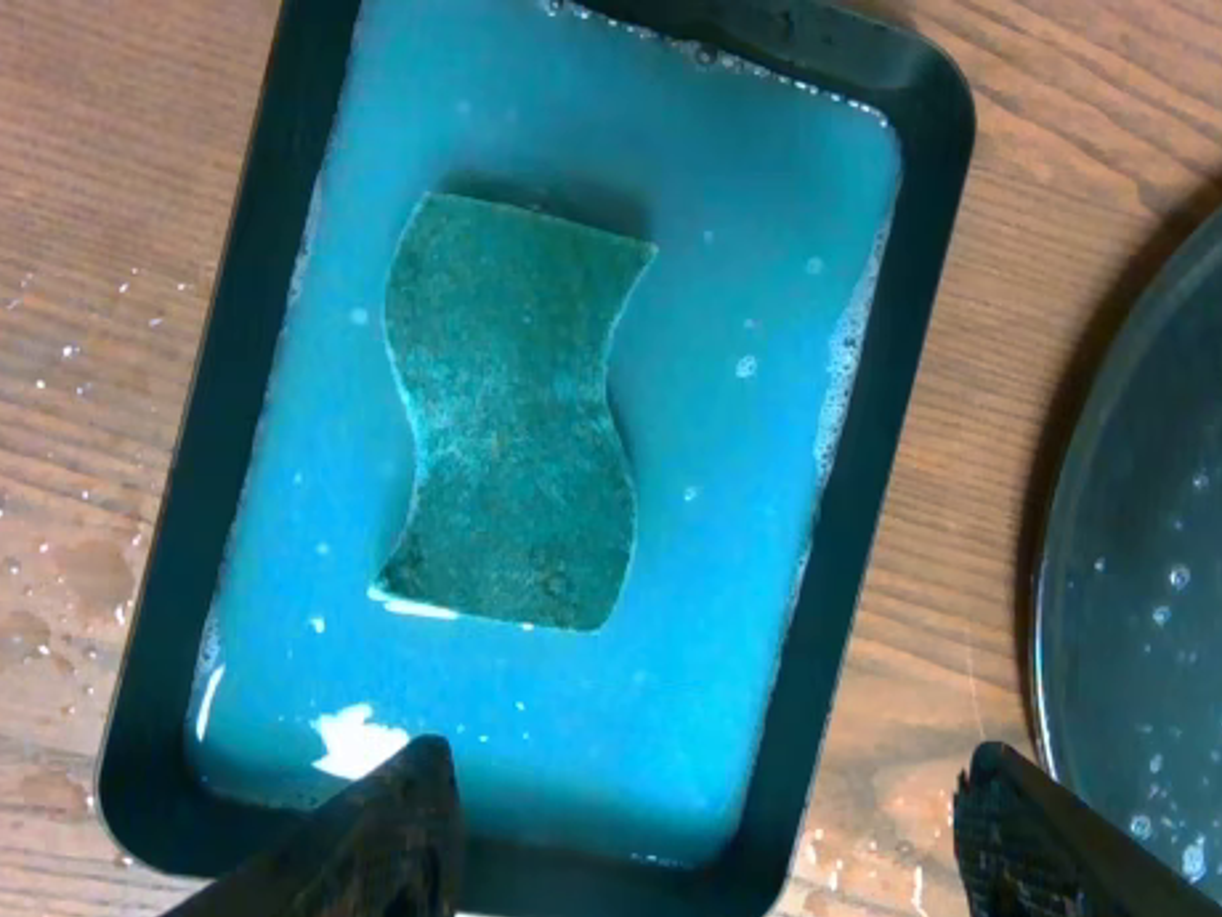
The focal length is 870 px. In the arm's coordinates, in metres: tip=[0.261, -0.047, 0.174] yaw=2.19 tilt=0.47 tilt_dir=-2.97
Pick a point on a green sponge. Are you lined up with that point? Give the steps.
Green sponge: pixel (514, 410)
Going straight down, the gripper lands at: (591, 575)
Gap right in the picture ≈ -0.022 m
Gap up in the picture ≈ 0.046 m
Picture right, in the arm's axes = (cos(yaw), sin(yaw)) = (cos(2.19), sin(2.19)) = (-0.580, 0.814)
Picture up, in the arm's axes = (-sin(yaw), cos(yaw)) = (-0.814, -0.580)
Move = gap right × picture right + gap up × picture up = -0.022 × (-0.580, 0.814) + 0.046 × (-0.814, -0.580) = (-0.025, -0.045) m
Goal = tip + move = (0.261, -0.047) + (-0.025, -0.045) = (0.236, -0.092) m
Distance to move = √((-0.025)² + (-0.045)²) = 0.051 m
Lined up (within 0.02 m)? 0.051 ≥ 0.02, so no
